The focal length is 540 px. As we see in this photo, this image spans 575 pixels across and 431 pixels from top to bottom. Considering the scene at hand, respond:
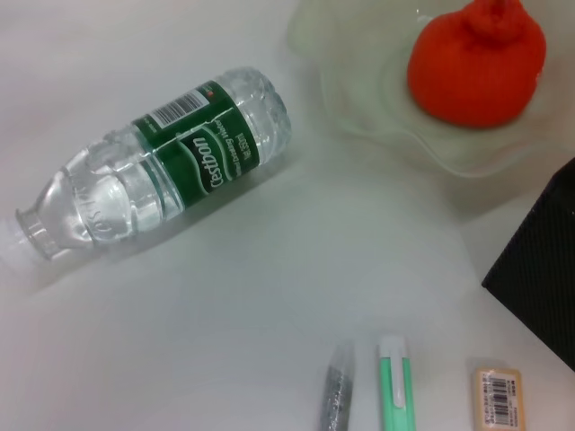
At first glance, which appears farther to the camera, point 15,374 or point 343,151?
point 343,151

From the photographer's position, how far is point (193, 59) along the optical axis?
16.20 inches

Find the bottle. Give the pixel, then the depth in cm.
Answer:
(163, 171), 29.9 cm

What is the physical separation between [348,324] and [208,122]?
0.450 feet

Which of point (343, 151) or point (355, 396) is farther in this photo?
point (343, 151)

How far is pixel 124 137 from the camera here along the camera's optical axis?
30.2 centimetres

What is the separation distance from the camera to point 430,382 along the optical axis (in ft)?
0.94

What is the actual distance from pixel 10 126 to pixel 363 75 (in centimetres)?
25.0

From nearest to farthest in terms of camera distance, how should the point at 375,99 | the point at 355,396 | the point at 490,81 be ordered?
the point at 355,396, the point at 490,81, the point at 375,99

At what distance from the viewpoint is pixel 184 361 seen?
0.29 m

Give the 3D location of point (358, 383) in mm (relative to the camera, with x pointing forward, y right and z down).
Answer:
(286, 34, 88)

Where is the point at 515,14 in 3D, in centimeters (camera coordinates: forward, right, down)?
(32.8, 13.2, -12.1)

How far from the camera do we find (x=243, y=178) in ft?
1.16

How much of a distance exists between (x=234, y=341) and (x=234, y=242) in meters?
0.06

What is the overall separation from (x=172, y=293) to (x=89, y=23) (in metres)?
0.25

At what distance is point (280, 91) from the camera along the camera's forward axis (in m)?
0.39

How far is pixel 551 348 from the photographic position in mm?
292

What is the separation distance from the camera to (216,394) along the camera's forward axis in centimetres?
28.6
